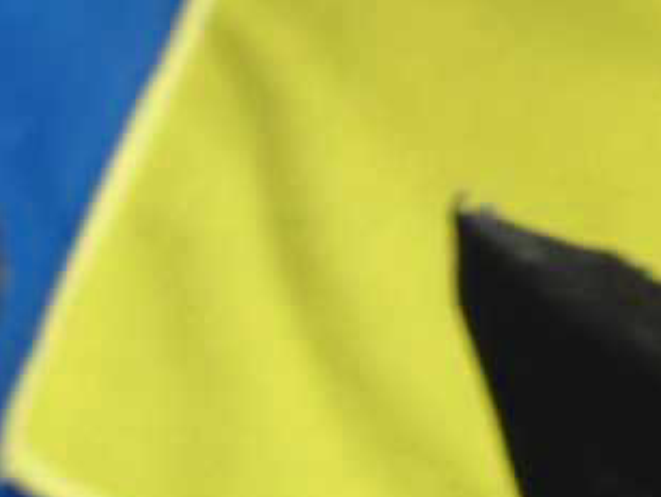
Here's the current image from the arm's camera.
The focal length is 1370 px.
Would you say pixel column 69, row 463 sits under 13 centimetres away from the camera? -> no
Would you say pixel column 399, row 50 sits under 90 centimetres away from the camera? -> yes
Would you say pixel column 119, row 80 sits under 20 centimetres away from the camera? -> no
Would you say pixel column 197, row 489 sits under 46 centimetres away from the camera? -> yes
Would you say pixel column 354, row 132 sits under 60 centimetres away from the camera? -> yes
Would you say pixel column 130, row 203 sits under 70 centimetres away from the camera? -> yes
